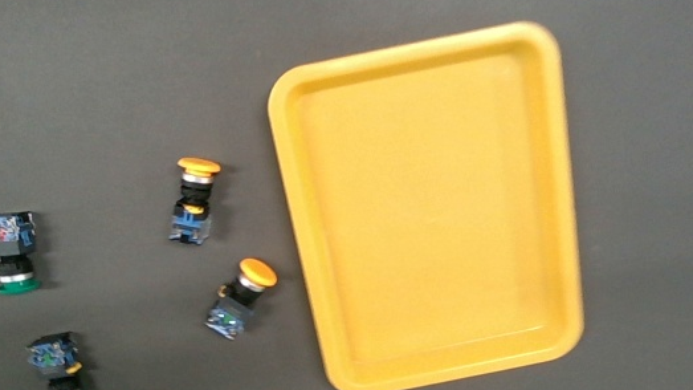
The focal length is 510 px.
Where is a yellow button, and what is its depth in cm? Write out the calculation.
Location: (259, 273)
Opposite edges: (242, 262), (274, 283)
Size in pixels = sqrt((274 - 242)^2 + (283 - 262)^2) = 38 px
Real size: about 3.8 cm
Depth = focal length * real size / size in pixels = 510 * 3.8 / 38 = 51.0 cm
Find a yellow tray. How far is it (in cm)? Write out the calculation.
Location: (423, 151)
Opposite edges: (406, 46), (472, 375)
Size in pixels = sqrt((472 - 406)^2 + (375 - 46)^2) = 336 px
Real size: about 33.2 cm
Depth = focal length * real size / size in pixels = 510 * 33.2 / 336 = 50.4 cm
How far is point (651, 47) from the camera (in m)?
0.49
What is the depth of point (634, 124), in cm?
50.3
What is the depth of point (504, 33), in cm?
45.9
